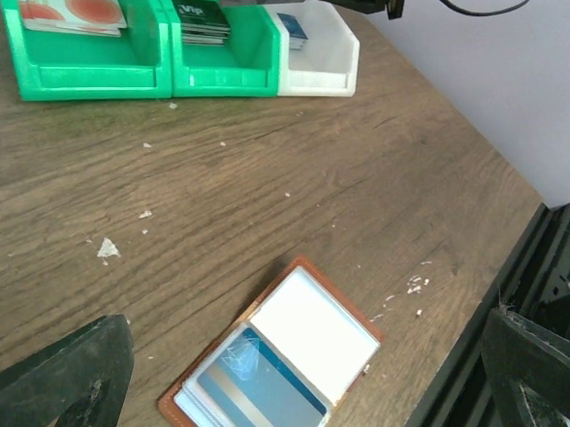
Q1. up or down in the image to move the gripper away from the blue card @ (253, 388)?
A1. up

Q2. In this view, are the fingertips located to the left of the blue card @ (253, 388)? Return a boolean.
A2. False

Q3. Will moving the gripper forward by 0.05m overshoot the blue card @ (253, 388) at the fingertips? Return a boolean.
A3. False

